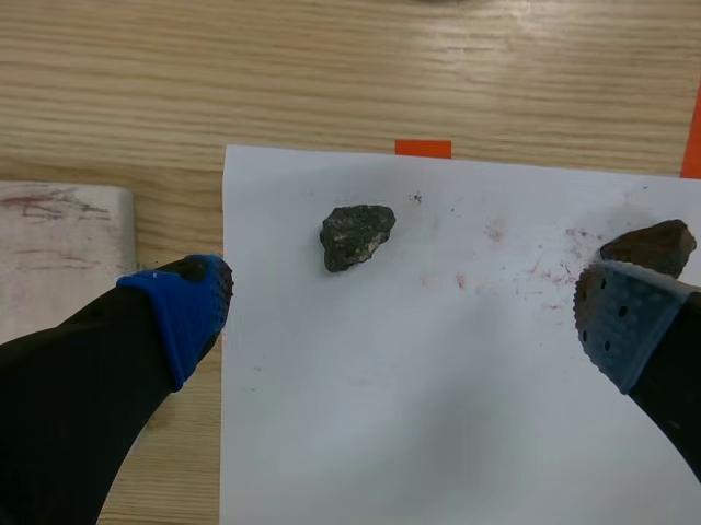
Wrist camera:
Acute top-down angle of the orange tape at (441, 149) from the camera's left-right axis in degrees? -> 3
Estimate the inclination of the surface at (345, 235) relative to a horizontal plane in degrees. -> 7
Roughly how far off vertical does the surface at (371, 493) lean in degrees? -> 89
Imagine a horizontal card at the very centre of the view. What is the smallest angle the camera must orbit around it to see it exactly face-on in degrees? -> 10
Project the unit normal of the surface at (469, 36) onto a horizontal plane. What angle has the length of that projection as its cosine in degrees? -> 90
